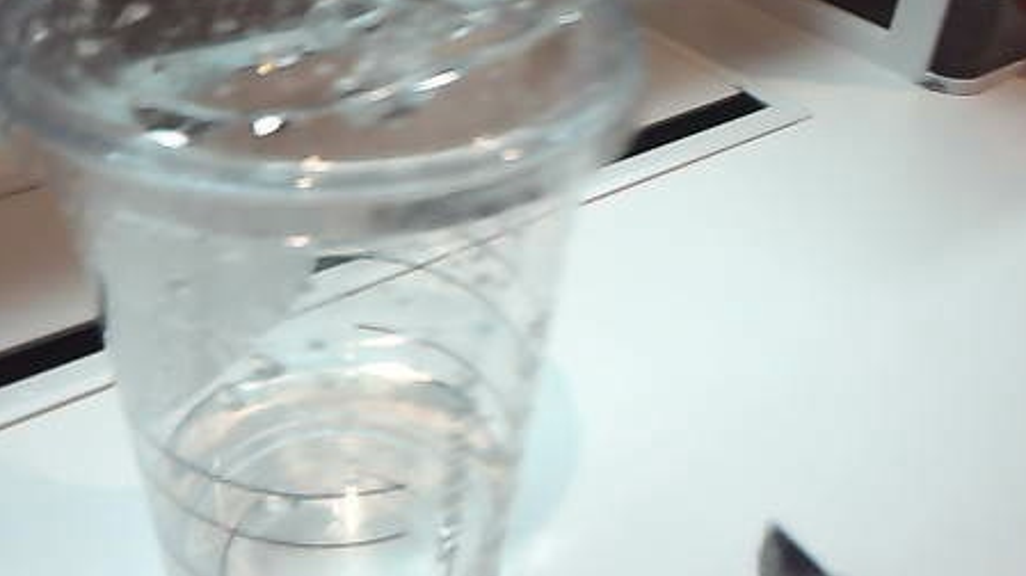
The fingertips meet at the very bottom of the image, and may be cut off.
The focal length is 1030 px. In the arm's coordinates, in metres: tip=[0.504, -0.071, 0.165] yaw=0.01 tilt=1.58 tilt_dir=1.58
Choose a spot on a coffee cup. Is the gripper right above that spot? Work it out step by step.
Coffee cup: pixel (314, 296)
Going straight down, the gripper lands: below the picture
Offset right in the picture ≈ -0.010 m
Offset up in the picture ≈ 0.044 m
Picture right, in the arm's axes = (cos(yaw), sin(yaw)) = (cos(0.01), sin(0.01)) = (1.000, 0.010)
Picture up, in the arm's axes = (-sin(yaw), cos(yaw)) = (-0.010, 1.000)
Move = offset right × picture right + offset up × picture up = -0.010 × (1.000, 0.010) + 0.044 × (-0.010, 1.000) = (-0.010, 0.044) m
New position = tip + move = (0.504, -0.071) + (-0.010, 0.044) = (0.494, -0.027) m
Distance to move = √((-0.010)² + 0.044²) = 0.045 m
Lined up (within 0.02 m)? 0.045 ≥ 0.02, so no
